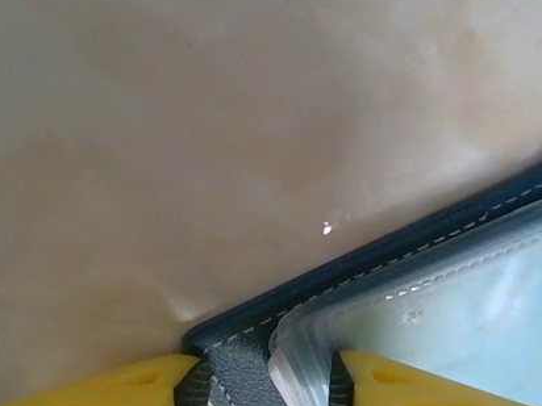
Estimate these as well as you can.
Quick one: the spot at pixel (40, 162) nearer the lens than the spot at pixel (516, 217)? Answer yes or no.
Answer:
yes
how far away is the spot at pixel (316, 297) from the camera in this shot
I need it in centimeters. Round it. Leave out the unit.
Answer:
9
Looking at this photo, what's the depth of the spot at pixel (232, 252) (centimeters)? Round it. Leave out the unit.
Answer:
8
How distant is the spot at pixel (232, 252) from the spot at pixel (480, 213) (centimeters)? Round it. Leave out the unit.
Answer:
4
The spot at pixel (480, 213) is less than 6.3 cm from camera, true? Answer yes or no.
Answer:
no
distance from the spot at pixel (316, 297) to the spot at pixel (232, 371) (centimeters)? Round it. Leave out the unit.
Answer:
2
